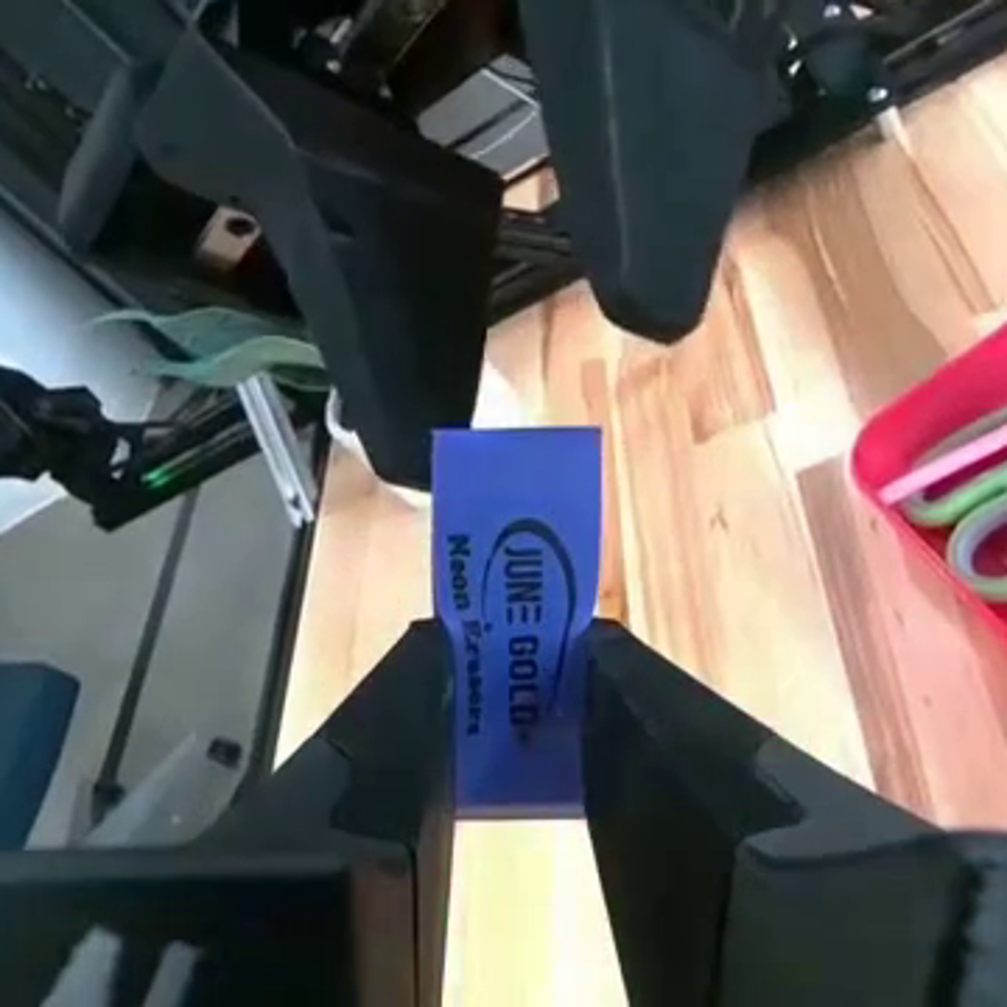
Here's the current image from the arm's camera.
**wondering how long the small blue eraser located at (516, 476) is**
4.4 centimeters.

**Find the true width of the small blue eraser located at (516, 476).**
Around 1.6 centimeters, I'd say.

